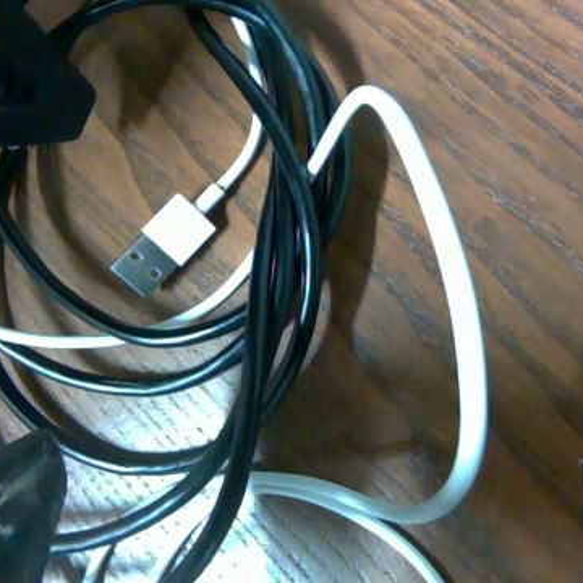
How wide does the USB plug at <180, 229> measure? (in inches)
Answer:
Around 0.6 inches, I'd say.
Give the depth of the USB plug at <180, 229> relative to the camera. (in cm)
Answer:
That's 13.9 centimetres.
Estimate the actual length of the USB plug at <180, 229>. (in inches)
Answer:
1.1 inches end to end.
